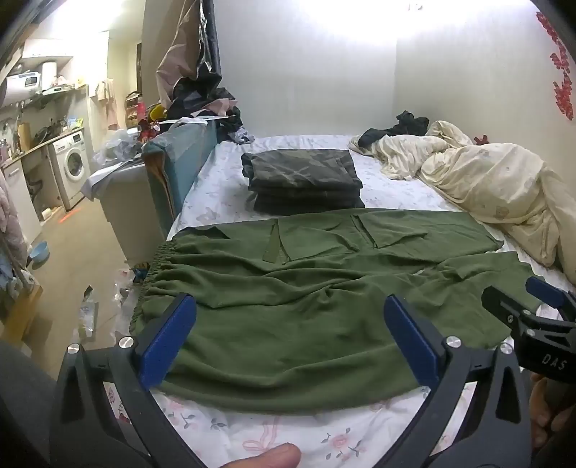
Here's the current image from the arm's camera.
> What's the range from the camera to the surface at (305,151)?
0.641 m
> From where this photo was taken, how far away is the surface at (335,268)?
0.404 m
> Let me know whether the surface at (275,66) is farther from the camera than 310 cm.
no
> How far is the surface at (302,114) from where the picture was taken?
1.550 m
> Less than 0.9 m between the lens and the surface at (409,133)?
no
